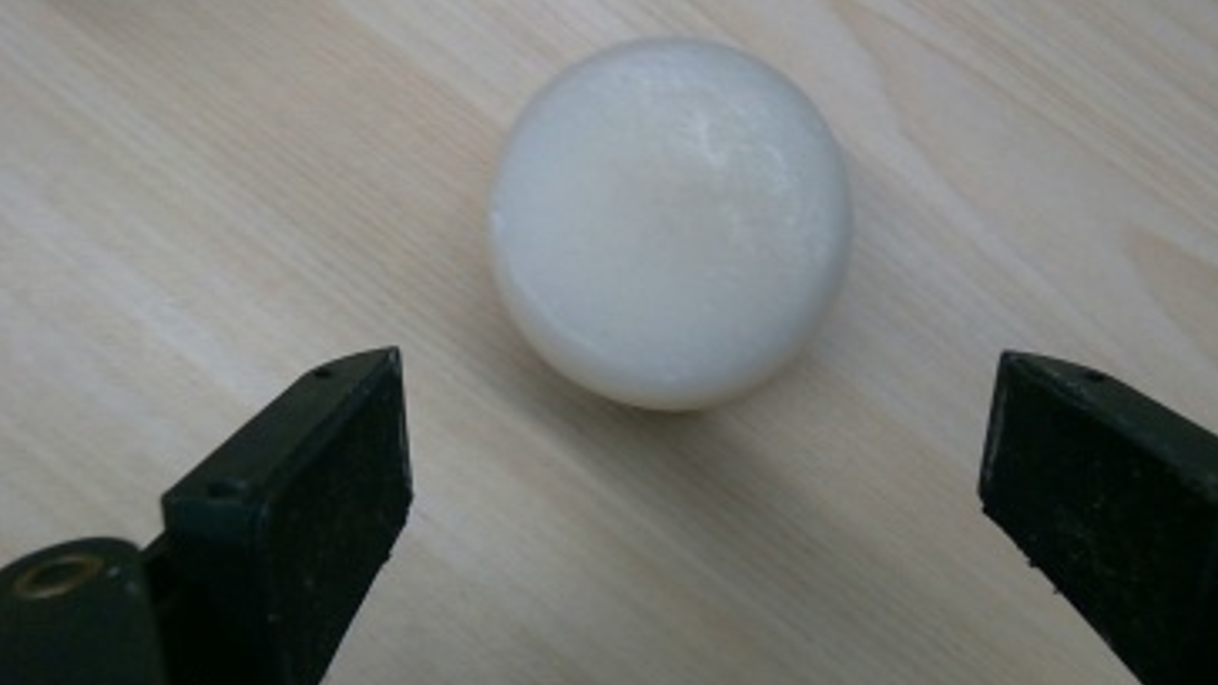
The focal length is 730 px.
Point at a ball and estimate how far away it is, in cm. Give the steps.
Pixel: (672, 219)
Edge pixels: (586, 388), (751, 57)
Span in pixels = √((751 - 586)² + (388 - 57)²) = 370 px
Real span ≈ 6.4 cm
Distance = focal length · real span / span in pixels = 730 · 6.4 / 370 = 12.6 cm
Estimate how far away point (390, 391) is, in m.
0.09
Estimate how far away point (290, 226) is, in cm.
15.8
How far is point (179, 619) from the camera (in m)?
0.06
